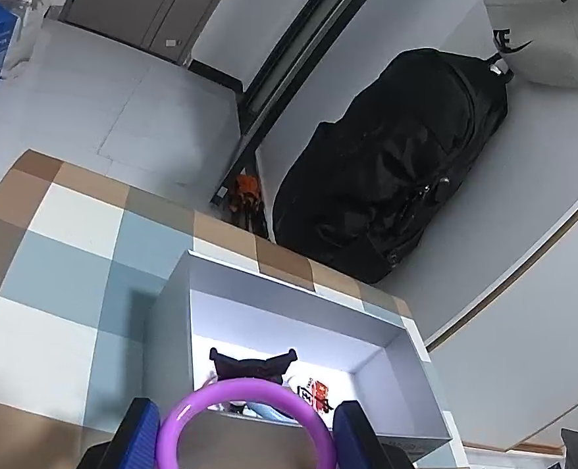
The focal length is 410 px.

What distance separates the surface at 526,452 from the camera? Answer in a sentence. Judging by eye, the surface at 526,452 is 1122 mm from the camera.
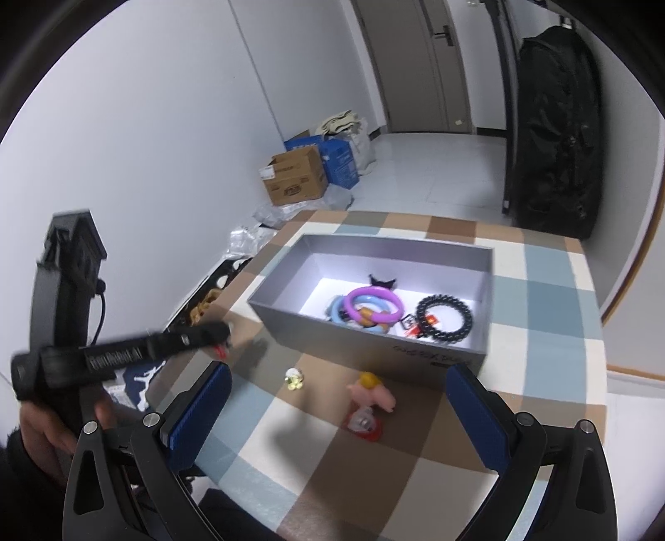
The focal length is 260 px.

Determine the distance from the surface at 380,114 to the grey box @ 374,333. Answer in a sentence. From the surface at 380,114 to the grey box @ 374,333 it is 2631 mm.
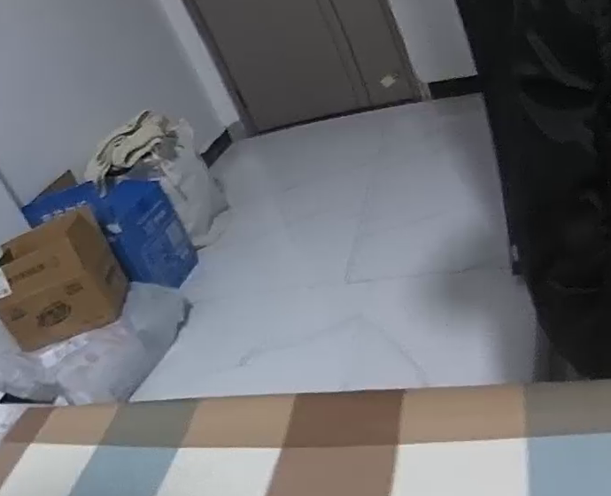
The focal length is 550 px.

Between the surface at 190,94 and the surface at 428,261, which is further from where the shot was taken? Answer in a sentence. Of the surface at 428,261 and the surface at 190,94, the one with the larger depth is the surface at 190,94.
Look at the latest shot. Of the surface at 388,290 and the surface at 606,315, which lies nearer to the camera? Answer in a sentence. Of the surface at 388,290 and the surface at 606,315, the camera is closer to the surface at 606,315.
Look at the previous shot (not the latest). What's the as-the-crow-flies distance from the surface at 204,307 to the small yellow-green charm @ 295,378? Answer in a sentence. The vector from the surface at 204,307 to the small yellow-green charm @ 295,378 has a length of 807 mm.
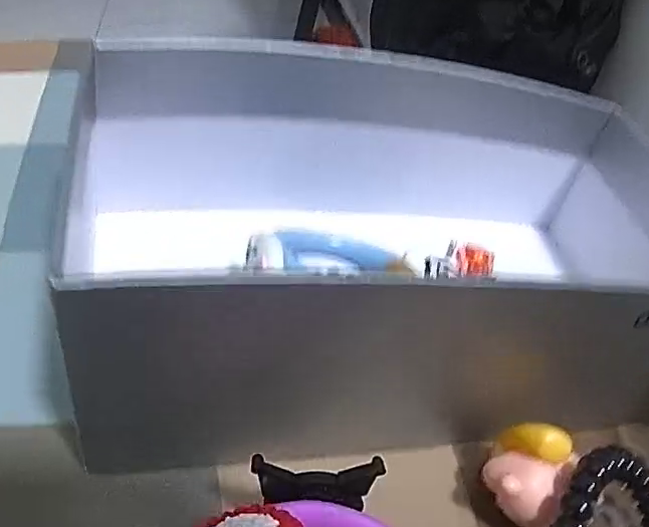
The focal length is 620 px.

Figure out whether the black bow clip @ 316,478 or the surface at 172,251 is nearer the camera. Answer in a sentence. Of the surface at 172,251 and the black bow clip @ 316,478, the one in front from the camera's view is the black bow clip @ 316,478.
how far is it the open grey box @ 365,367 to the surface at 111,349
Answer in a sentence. As the crow flies, the open grey box @ 365,367 to the surface at 111,349 is 51 mm.
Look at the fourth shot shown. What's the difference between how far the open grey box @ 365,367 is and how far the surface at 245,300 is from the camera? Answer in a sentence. Along the optical axis, the open grey box @ 365,367 lies beyond the surface at 245,300 by 22 mm.
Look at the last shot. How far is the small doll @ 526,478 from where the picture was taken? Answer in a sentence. Along the camera's viewing axis, the small doll @ 526,478 is 135 mm out.
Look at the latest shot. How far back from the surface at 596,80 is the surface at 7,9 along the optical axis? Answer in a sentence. From the viewpoint, the surface at 7,9 is farther than the surface at 596,80 by approximately 729 mm.
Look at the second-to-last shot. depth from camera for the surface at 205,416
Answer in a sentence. In camera coordinates, the surface at 205,416 has a depth of 310 mm.
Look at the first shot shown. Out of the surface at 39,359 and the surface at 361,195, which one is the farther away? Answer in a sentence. Of the two, the surface at 39,359 and the surface at 361,195, the farther is the surface at 361,195.
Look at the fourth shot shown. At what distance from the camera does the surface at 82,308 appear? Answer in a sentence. The camera depth at the surface at 82,308 is 96 mm.
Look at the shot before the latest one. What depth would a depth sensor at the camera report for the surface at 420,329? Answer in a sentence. The camera sees the surface at 420,329 at a depth of 1019 mm.
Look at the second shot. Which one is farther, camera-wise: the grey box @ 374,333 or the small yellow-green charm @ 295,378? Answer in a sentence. Of the grey box @ 374,333 and the small yellow-green charm @ 295,378, the one farther from the camera is the small yellow-green charm.
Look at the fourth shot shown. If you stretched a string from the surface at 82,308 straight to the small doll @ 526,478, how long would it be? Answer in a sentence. Measured in 3D, the distance from the surface at 82,308 to the small doll @ 526,478 is 105 mm.
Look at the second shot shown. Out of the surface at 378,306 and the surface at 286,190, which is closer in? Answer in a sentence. Of the surface at 378,306 and the surface at 286,190, the camera is closer to the surface at 378,306.
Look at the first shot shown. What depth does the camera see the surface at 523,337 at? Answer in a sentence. The surface at 523,337 has a depth from the camera of 606 mm.
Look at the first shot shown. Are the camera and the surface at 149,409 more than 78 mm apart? yes
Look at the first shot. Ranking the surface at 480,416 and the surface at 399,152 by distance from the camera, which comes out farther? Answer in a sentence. Comparing the surface at 480,416 with the surface at 399,152, the object at greater depth is the surface at 480,416.
